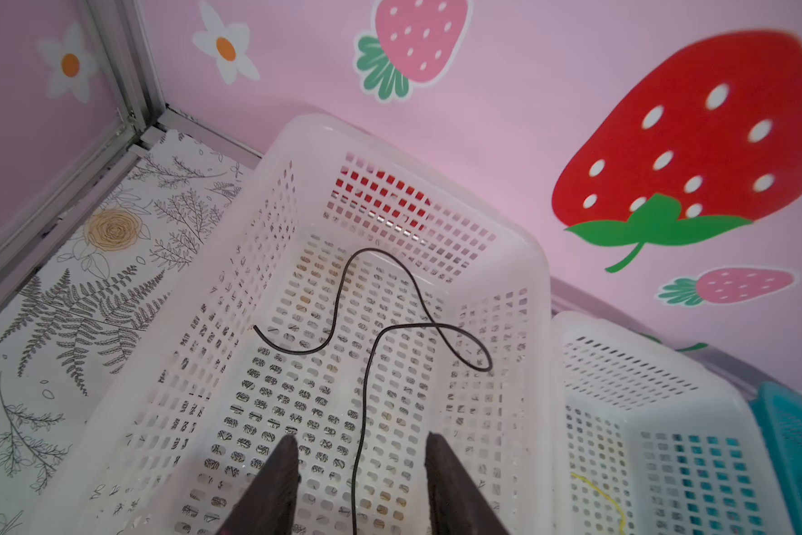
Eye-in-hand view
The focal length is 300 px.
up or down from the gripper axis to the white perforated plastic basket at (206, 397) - Down.
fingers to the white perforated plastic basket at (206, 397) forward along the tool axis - 10.7 cm.
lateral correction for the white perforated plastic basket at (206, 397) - Left.
